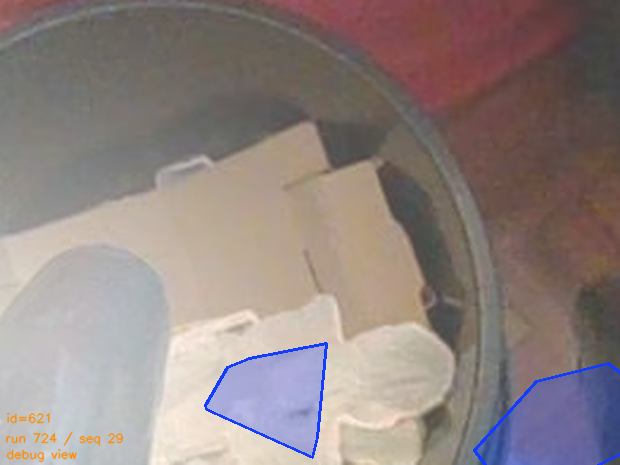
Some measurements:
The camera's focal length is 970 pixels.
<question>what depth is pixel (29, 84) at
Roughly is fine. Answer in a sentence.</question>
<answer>Measured from the camera, pixel (29, 84) is 44 cm away.</answer>
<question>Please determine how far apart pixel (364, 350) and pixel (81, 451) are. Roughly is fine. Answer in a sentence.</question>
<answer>The Euclidean distance from pixel (364, 350) to pixel (81, 451) measures 41 cm.</answer>
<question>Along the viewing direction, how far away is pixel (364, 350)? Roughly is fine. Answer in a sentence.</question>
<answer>From the lens, pixel (364, 350) is about 48 cm away.</answer>
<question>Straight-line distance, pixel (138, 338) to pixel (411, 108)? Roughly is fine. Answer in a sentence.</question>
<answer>The estimated distance from pixel (411, 108) to pixel (138, 338) is 36 cm.</answer>
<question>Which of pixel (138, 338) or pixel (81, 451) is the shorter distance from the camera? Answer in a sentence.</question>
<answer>Looking at pixel (138, 338) and pixel (81, 451), what sits nearer the lens is pixel (81, 451).</answer>
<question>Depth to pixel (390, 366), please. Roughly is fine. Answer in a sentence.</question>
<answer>Pixel (390, 366) lies at roughly 46 cm from the camera.</answer>
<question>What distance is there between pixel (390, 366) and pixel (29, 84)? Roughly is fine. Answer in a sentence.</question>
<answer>The distance separating pixel (390, 366) and pixel (29, 84) is roughly 22 cm.</answer>
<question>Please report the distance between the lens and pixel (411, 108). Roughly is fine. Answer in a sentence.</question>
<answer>The camera's distance to pixel (411, 108) comes out to 43 cm.</answer>
